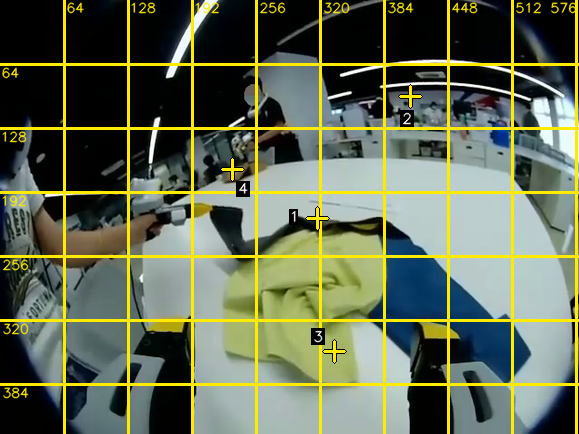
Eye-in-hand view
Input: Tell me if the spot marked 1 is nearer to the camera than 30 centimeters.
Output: no
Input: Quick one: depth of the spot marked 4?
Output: ~143.4 centimeters
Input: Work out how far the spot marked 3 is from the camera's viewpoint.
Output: ~18.8 centimeters
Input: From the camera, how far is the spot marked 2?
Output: ~363.9 centimeters
